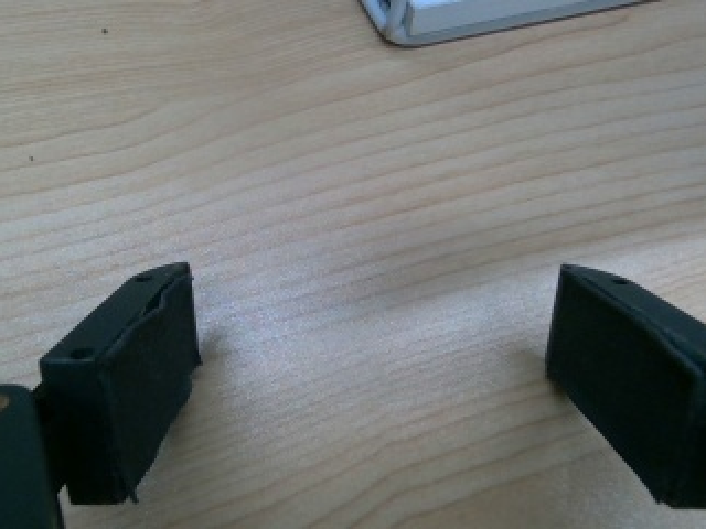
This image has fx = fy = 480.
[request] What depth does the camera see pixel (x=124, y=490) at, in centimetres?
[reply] about 6 centimetres
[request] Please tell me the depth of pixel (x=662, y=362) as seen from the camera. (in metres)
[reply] about 0.07 metres
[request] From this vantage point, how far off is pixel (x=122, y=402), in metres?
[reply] about 0.06 metres
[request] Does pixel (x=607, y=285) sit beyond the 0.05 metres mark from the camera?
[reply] yes
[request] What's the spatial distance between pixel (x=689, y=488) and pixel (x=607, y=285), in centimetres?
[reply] about 3 centimetres
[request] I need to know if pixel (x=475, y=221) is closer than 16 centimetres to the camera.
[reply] yes
